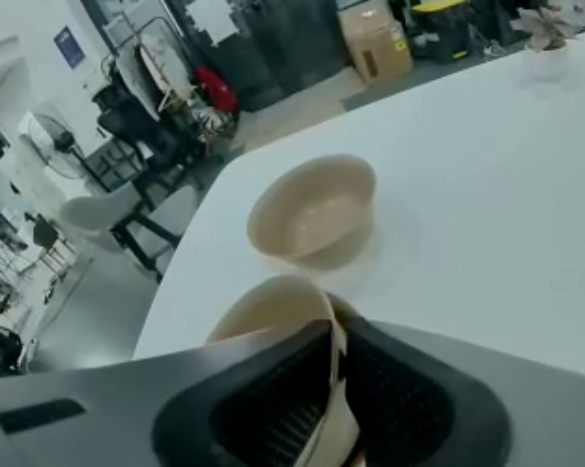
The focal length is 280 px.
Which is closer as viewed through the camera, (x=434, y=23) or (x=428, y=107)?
(x=428, y=107)

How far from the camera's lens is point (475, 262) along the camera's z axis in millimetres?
174

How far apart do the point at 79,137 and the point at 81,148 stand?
164 millimetres

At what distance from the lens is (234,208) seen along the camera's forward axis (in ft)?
1.294

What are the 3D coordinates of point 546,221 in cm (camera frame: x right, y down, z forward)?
(18.2, -0.2, 15.7)

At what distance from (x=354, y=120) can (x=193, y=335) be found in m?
0.351

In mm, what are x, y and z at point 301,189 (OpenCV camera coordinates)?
(9, -43, 279)

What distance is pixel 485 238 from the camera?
0.180 m

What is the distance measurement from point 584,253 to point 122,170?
4146 mm

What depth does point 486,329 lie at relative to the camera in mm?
145

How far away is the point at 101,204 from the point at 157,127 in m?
1.241

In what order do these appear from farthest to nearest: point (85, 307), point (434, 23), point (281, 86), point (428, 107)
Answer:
point (281, 86) > point (85, 307) > point (434, 23) > point (428, 107)

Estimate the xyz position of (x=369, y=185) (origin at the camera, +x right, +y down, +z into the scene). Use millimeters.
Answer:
(65, -40, 231)

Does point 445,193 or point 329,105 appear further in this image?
point 329,105

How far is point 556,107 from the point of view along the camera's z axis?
205 mm

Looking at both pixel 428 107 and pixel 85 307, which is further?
pixel 85 307

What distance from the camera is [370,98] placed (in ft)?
7.065

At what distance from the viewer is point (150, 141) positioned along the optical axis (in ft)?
7.472

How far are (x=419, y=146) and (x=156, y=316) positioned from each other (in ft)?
1.175

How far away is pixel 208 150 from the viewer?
2.920 metres

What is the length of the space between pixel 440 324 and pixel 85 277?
11.270 ft

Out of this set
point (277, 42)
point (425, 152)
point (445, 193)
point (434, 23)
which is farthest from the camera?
point (277, 42)

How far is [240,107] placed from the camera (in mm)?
3338
